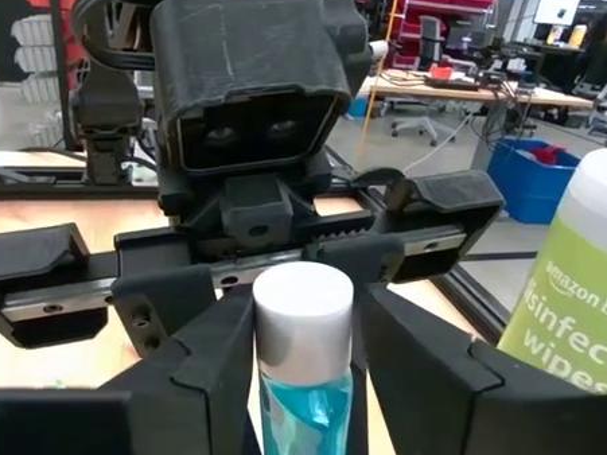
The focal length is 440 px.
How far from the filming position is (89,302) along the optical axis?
14.0 cm

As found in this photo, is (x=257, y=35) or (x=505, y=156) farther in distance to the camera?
(x=505, y=156)

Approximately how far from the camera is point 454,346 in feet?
0.241

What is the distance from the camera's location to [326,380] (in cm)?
10.1

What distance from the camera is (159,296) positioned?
0.410 feet

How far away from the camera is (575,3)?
466.5 cm

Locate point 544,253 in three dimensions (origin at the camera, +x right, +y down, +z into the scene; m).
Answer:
(0.124, 0.014, 0.236)

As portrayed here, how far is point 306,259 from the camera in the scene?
0.147 metres

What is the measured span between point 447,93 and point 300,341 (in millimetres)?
2514

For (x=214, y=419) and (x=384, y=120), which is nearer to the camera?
(x=214, y=419)

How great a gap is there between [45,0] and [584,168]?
2.712 metres

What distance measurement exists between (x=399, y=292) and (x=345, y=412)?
1.245ft

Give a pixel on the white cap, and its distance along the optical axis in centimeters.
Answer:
(302,304), 9.5 centimeters

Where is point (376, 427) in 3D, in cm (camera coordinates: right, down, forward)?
(5.1, 14.4, 31.7)

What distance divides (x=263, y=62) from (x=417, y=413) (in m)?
0.085

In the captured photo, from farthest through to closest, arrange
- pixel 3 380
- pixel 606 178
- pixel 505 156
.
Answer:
1. pixel 505 156
2. pixel 3 380
3. pixel 606 178

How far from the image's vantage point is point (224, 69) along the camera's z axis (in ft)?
0.347

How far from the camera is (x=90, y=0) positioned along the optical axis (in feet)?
0.464
